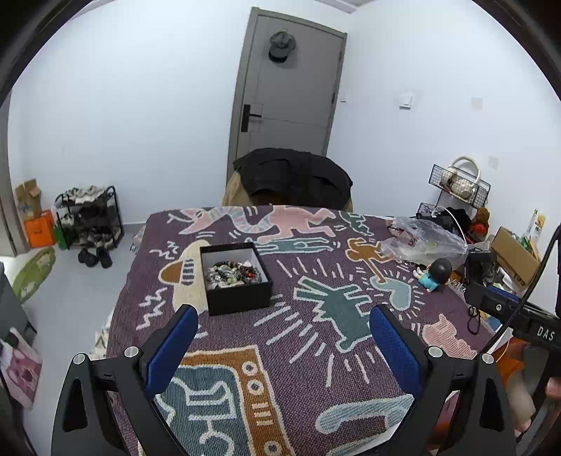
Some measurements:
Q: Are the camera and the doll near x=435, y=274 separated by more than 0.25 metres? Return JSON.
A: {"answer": true}
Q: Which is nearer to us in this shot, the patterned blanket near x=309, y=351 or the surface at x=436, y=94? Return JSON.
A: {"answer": "patterned blanket near x=309, y=351"}
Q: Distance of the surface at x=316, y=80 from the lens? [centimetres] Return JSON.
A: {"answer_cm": 143.9}
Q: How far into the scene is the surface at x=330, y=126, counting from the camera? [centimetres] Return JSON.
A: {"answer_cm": 172.8}
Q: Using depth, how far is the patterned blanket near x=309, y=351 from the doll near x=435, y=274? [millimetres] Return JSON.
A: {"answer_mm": 359}
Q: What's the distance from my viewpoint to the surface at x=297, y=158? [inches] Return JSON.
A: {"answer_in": 32.6}
